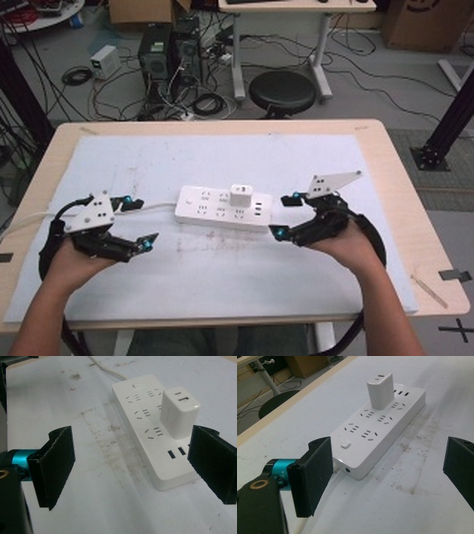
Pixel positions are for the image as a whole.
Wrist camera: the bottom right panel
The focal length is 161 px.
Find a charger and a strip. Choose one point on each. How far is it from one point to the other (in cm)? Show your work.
Charger: at (381, 390), depth ~ 26.9 cm
Strip: at (380, 434), depth ~ 24.6 cm
Difference across the image ~ 7.5 cm
Depth difference = 26.9 - 24.6 = 2.3 cm
Distance = sqrt(difference across the image**2 + depth difference**2) = sqrt(7.5**2 + 2.3**2) = 7.8 cm
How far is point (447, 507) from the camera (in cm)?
18.4
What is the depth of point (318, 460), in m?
0.086
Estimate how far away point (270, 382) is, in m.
1.727
